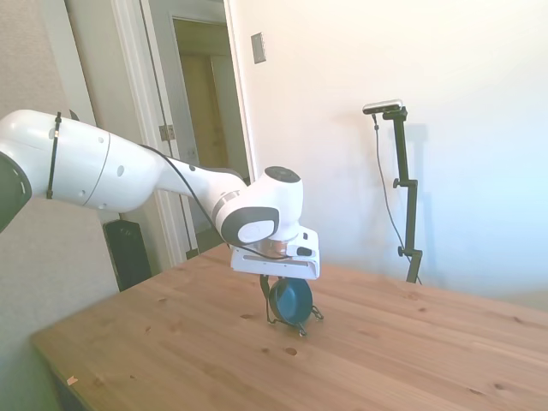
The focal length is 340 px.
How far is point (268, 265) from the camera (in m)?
0.739
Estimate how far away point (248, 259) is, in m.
0.735
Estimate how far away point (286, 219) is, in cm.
63.8
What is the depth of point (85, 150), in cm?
42.0
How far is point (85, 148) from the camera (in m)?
0.420
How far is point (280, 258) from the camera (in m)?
0.708
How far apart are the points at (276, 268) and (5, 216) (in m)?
0.500
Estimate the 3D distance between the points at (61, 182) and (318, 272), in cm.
50.8
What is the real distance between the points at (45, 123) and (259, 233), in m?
0.353
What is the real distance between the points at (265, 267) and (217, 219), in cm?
19.8
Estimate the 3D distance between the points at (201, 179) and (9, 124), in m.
0.310
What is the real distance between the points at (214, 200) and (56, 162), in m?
0.270
